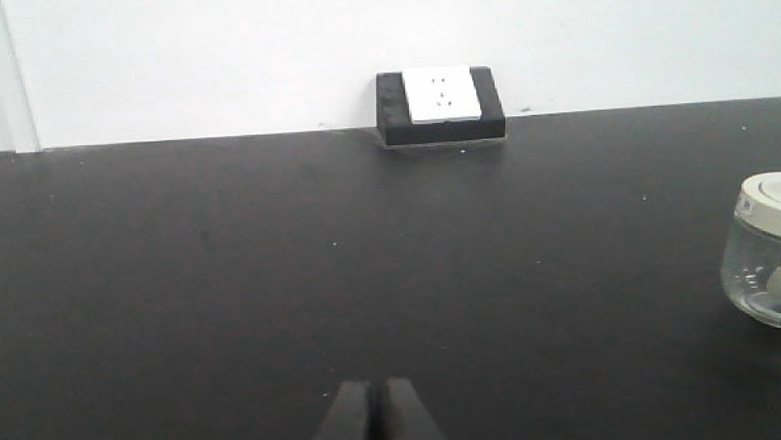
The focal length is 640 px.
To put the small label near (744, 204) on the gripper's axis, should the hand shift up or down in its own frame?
down
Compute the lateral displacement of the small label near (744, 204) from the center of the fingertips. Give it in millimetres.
right: 231
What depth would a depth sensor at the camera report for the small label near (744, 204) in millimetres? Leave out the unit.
395
